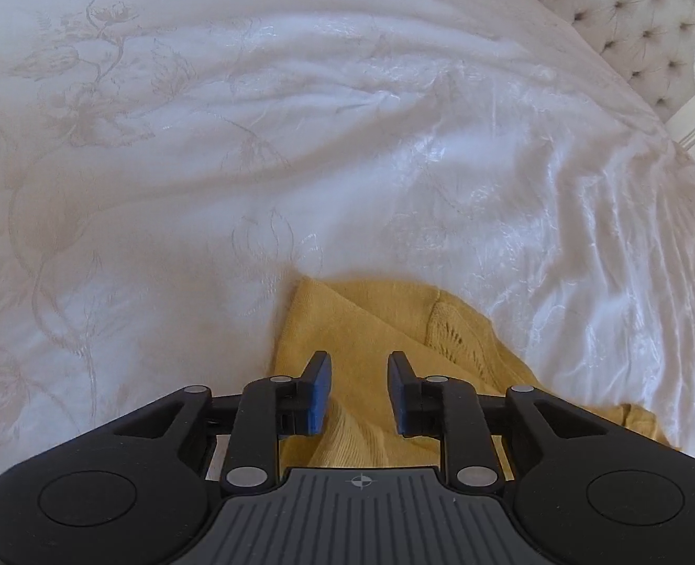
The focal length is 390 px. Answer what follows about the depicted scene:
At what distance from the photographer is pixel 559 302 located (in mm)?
304

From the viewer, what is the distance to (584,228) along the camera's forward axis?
388 mm

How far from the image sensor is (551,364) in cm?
27.0

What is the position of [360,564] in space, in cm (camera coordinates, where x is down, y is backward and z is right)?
(3.9, -4.4, 0.1)

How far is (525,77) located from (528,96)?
0.213 ft

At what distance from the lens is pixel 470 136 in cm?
36.0

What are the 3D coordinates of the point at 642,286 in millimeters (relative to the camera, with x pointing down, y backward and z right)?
(9, -430, 412)

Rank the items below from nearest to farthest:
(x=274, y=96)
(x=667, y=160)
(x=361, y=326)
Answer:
(x=361, y=326), (x=274, y=96), (x=667, y=160)

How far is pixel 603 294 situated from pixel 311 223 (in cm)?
30.4

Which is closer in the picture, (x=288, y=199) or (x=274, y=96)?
(x=288, y=199)

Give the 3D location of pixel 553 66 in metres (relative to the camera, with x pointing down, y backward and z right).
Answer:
(-0.450, -0.640, 0.431)

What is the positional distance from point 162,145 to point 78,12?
0.194 meters

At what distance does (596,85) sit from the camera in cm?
75.3

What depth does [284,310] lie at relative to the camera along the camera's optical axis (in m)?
0.203

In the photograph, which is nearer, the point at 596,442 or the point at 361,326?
the point at 596,442

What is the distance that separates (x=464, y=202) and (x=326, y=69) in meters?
0.168

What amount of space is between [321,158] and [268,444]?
8.58 inches

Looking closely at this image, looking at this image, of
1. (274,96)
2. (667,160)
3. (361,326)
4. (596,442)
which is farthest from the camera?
(667,160)

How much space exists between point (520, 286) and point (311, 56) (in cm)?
27.0

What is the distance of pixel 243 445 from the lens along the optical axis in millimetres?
71

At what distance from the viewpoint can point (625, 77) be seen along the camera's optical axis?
41.09 inches

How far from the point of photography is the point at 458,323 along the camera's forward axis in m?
0.234

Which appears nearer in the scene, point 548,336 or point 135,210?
point 135,210
